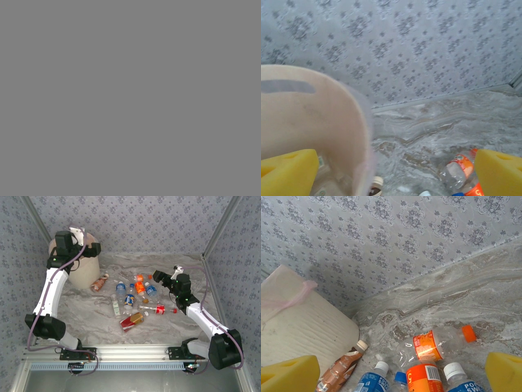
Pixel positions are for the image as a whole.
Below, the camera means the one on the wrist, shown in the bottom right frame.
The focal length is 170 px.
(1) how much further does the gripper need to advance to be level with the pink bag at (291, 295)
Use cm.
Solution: 30.7 centimeters.
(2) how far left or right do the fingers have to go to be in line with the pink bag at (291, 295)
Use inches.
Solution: 10.5 inches to the left.
